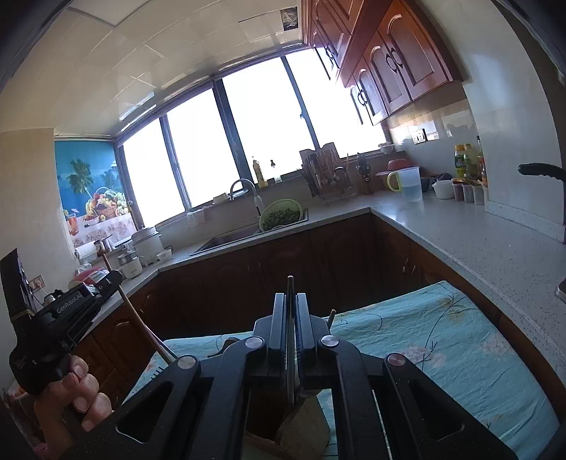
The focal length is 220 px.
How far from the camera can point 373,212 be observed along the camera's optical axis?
1.046 metres

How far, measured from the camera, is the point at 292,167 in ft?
5.734

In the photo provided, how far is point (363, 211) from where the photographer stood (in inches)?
43.49

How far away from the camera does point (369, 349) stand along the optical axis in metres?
0.331

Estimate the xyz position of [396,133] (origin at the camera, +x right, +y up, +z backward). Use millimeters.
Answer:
(903, 903, -1478)

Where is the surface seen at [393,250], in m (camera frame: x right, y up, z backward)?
(0.467, -0.034, -0.883)

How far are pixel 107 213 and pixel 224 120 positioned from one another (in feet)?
4.707

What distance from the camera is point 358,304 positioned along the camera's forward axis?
1.278 metres

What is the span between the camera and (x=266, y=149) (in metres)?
1.739

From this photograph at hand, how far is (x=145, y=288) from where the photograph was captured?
116.0 centimetres

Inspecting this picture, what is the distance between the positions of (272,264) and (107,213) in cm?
173.9

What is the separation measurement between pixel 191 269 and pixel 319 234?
2.707 feet

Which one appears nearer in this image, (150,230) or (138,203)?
(150,230)

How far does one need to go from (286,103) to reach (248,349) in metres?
1.974

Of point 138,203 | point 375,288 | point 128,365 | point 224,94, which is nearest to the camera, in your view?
point 128,365

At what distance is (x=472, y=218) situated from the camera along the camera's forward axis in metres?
0.519

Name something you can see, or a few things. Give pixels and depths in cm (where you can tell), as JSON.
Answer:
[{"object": "jug", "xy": [410, 184], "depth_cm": 89.7}, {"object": "thin dark utensil", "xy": [290, 283]}, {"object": "wooden utensil holder", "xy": [301, 426], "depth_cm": 14.2}, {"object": "teal floral cloth", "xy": [442, 340], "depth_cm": 27.2}, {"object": "grey counter", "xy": [460, 234], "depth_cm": 47.1}, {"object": "wooden-handled utensil", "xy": [132, 313]}]

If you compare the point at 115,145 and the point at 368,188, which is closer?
the point at 368,188
